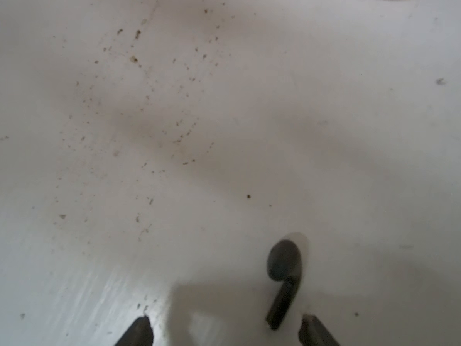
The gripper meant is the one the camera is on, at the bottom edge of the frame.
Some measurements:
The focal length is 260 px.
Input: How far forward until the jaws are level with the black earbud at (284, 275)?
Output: about 0.011 metres
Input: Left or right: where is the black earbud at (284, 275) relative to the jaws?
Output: right
